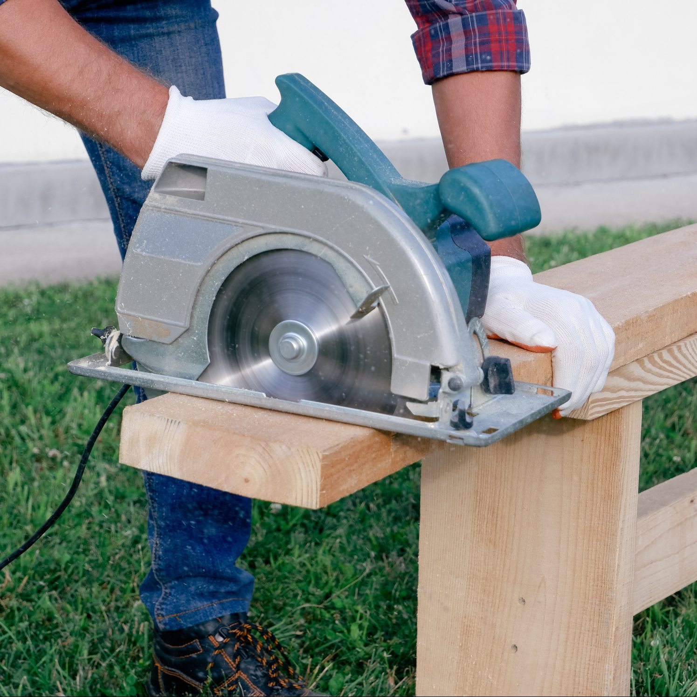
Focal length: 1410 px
For the log: distance between the saw base plate at <479, 436> and the white work glove at <227, 135> in millimetres? Digits only. -> 279
Please estimate how far pixel <71, 93> lies from the spinning circular saw blade at <298, 334>. Use millimetres. Digits only. -> 256
Camera distance of the saw base plate at <479, 436> in millimetres? Digits only. -> 807
